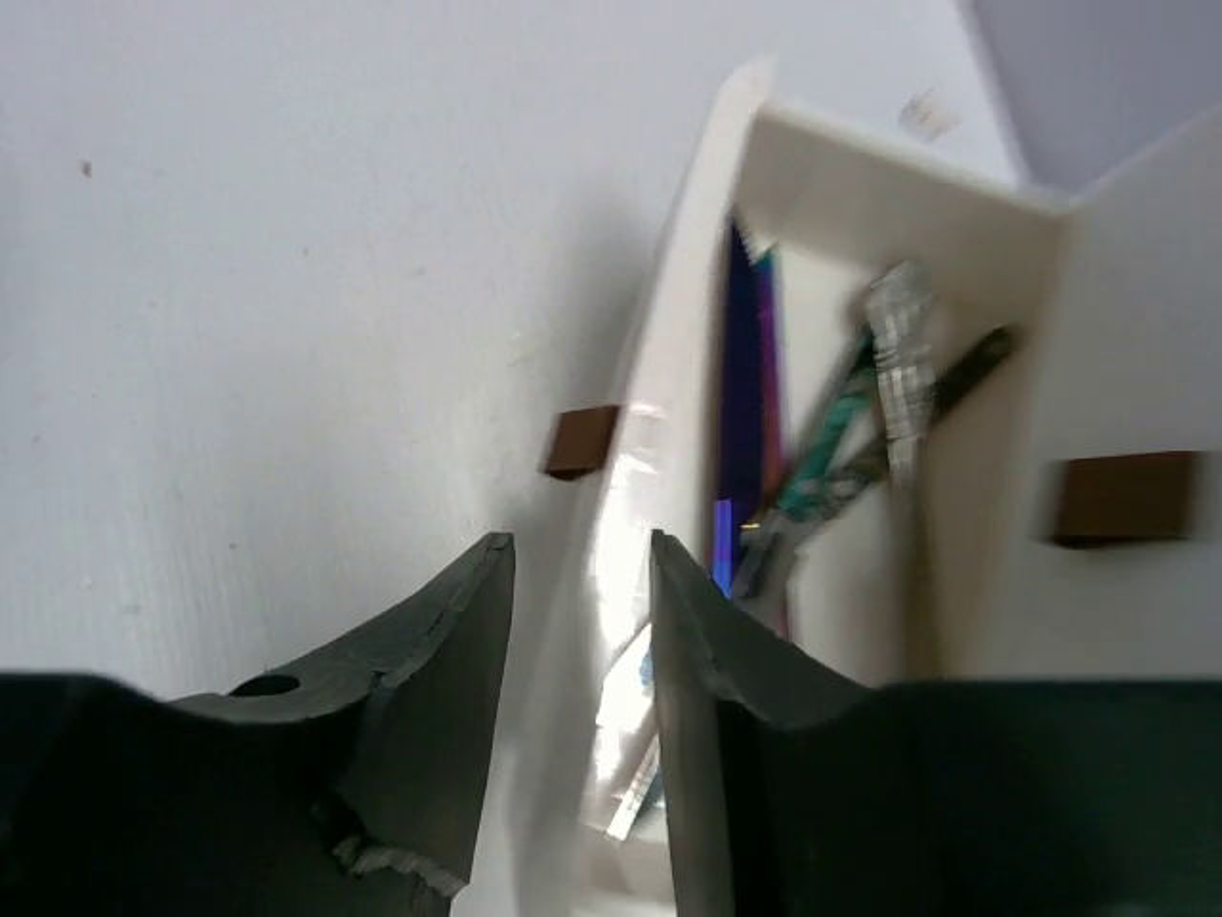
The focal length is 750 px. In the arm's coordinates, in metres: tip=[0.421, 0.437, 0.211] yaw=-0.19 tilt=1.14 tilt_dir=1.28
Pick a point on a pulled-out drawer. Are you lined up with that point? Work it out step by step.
Pulled-out drawer: at (650, 383)
Going straight down, the gripper lands at: (510, 605)
Error right in the picture ≈ 0.025 m
Error up in the picture ≈ 0.053 m
Picture right, in the arm's axes = (cos(yaw), sin(yaw)) = (cos(-0.19), sin(-0.19)) = (0.982, -0.189)
Picture up, in the arm's axes = (-sin(yaw), cos(yaw)) = (0.189, 0.982)
Move = error right × picture right + error up × picture up = 0.025 × (0.982, -0.189) + 0.053 × (0.189, 0.982) = (0.035, 0.047) m
Target = tip + move = (0.421, 0.437) + (0.035, 0.047) = (0.456, 0.484) m
Length of the move = √(0.035² + 0.047²) = 0.059 m
Lined up (within 0.02 m)? 0.059 ≥ 0.02, so no
